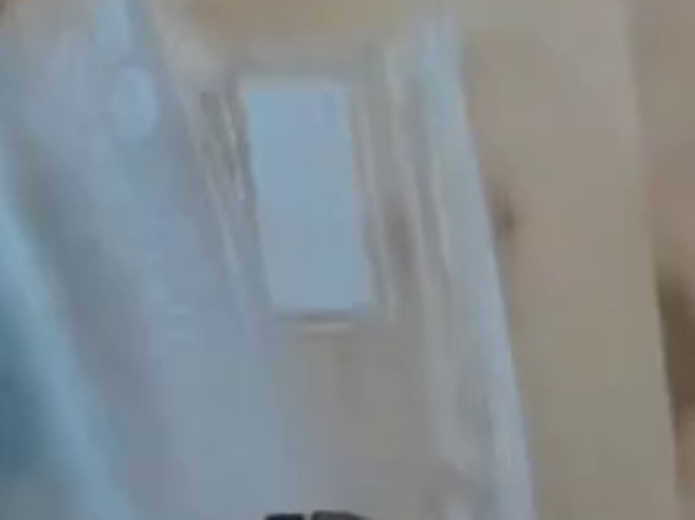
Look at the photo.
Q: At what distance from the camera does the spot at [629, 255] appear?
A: 20.7 centimeters
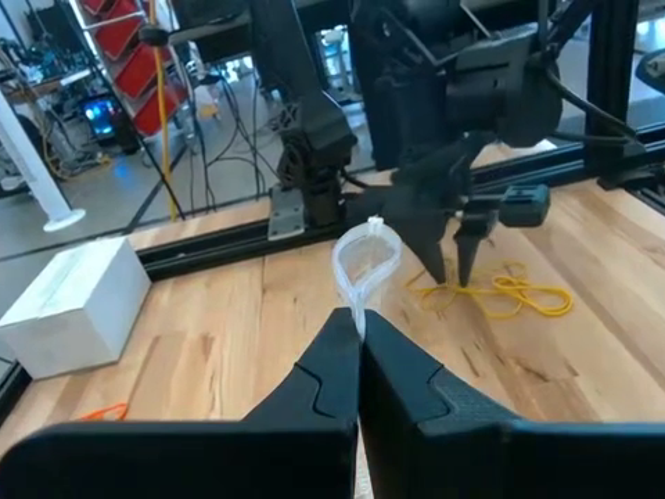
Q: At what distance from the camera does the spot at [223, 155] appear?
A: 332.7 centimeters
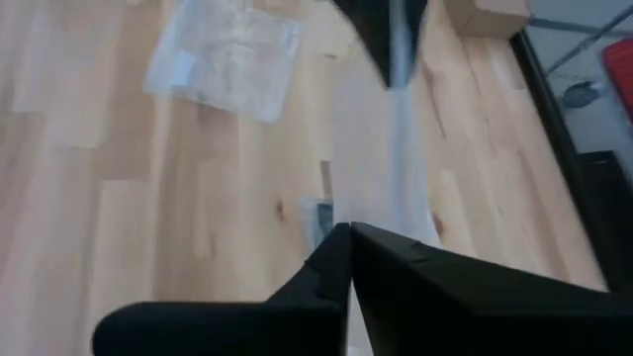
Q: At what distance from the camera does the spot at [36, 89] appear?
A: 32.3 centimeters
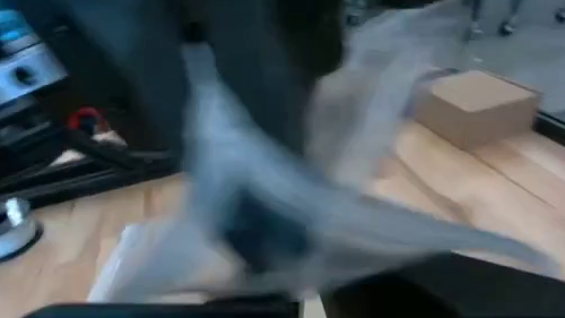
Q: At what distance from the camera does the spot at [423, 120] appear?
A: 51.2 centimeters
